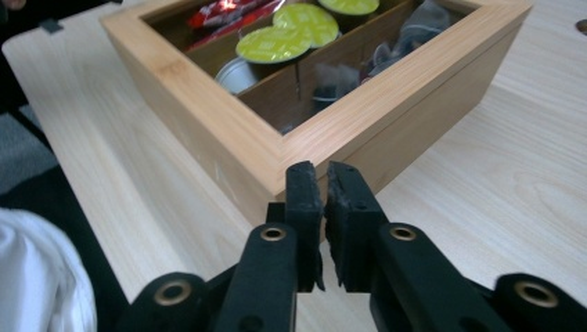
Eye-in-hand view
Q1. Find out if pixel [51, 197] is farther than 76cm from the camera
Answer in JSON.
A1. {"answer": false}

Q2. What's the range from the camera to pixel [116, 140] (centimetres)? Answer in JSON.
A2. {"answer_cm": 27.7}

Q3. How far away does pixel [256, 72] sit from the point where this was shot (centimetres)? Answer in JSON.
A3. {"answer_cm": 21.3}

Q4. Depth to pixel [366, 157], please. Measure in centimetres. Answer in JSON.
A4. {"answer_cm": 16.6}

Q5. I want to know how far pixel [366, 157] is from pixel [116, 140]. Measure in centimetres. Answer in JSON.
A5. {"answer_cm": 23.2}

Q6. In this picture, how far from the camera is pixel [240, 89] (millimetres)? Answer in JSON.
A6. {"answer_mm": 230}

